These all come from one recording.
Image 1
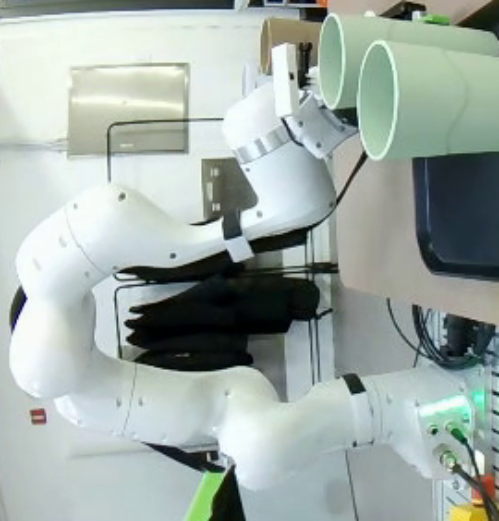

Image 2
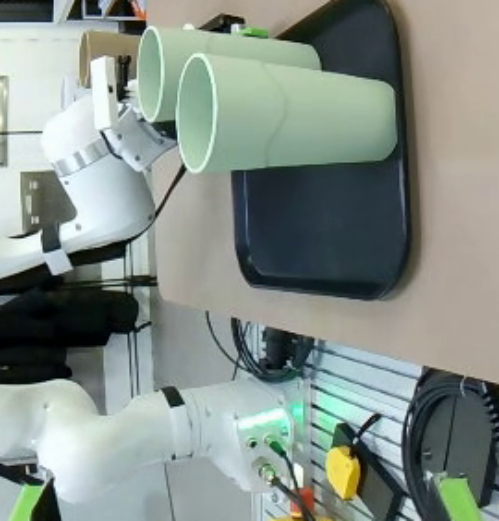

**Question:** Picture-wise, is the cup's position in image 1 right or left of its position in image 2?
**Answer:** right

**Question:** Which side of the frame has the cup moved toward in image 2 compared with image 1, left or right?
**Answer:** left

